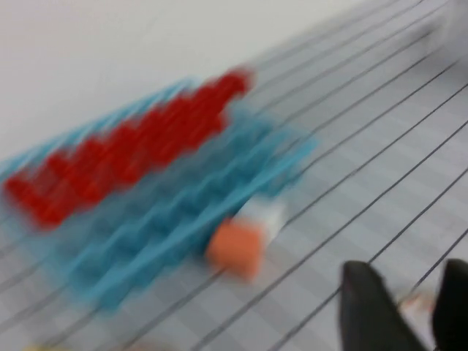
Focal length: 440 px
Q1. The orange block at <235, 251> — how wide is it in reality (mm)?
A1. 46

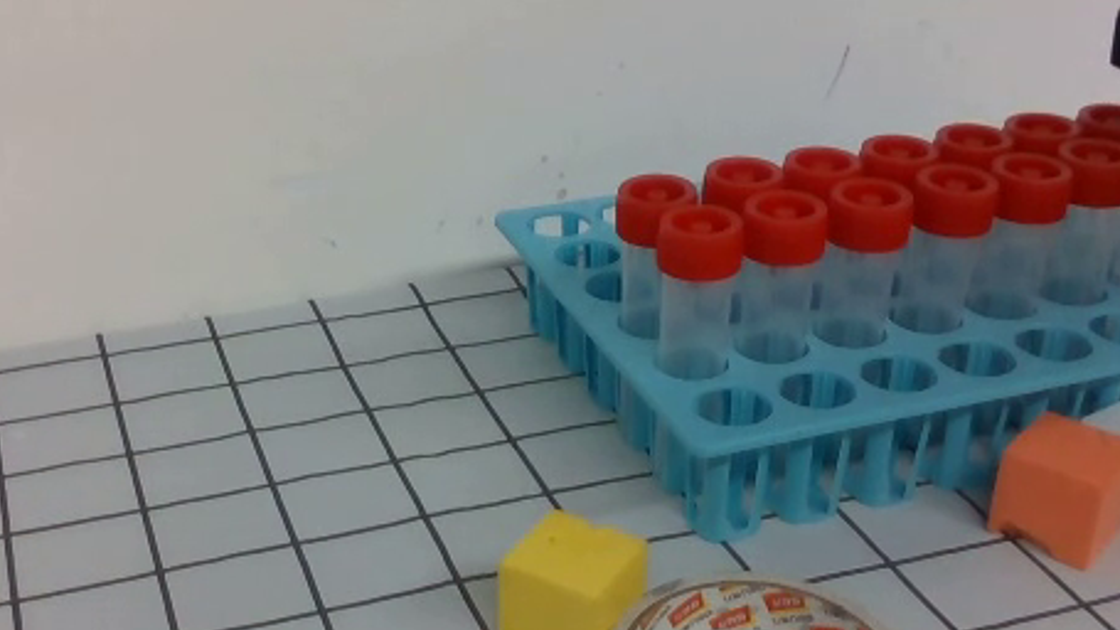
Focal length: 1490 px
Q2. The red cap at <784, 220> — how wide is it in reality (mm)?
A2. 27

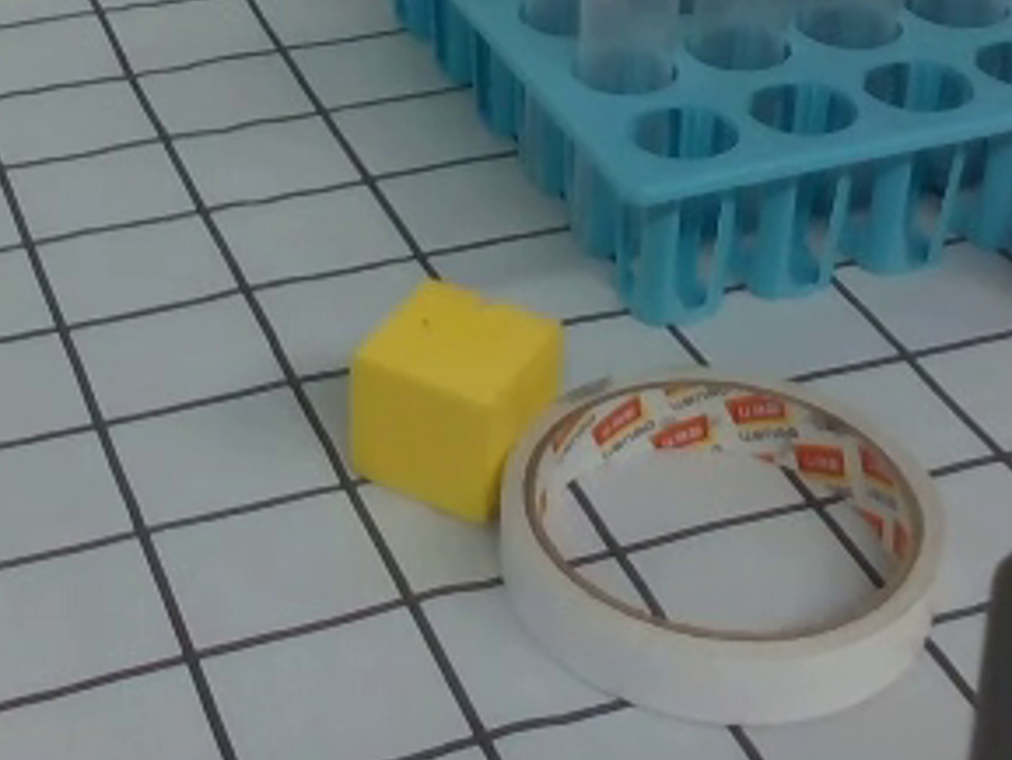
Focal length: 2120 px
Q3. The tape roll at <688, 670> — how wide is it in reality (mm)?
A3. 88

